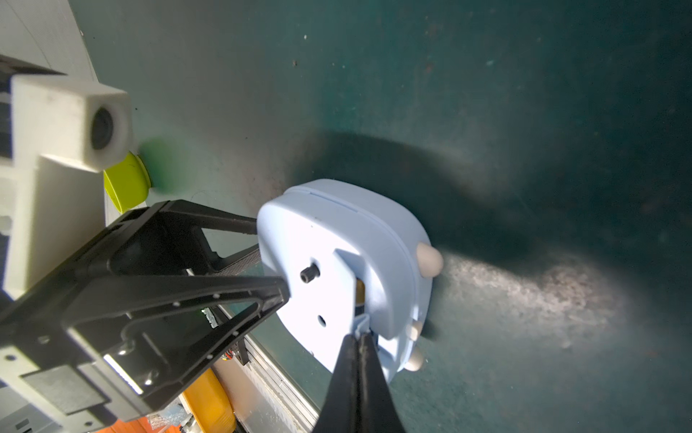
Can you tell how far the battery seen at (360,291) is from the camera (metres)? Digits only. 0.097
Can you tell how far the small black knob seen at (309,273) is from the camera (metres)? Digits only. 0.109
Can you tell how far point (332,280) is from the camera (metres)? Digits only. 0.103
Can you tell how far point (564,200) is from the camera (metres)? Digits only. 0.079
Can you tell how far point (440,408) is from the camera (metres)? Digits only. 0.147
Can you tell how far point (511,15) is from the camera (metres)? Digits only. 0.074
